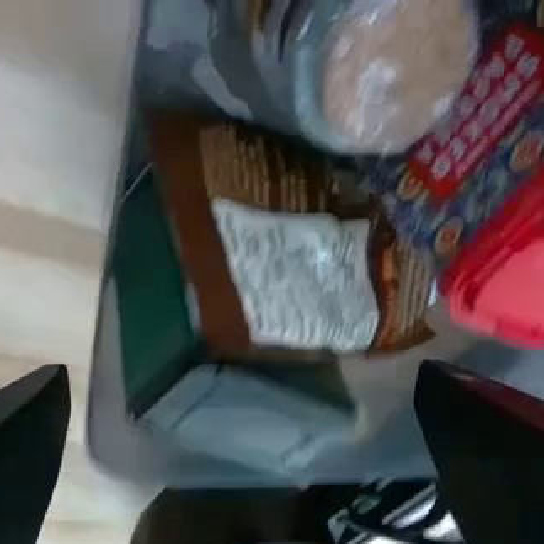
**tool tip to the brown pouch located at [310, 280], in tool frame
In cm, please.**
right: 1.9 centimetres, up: 0.7 centimetres and forward: 4.9 centimetres

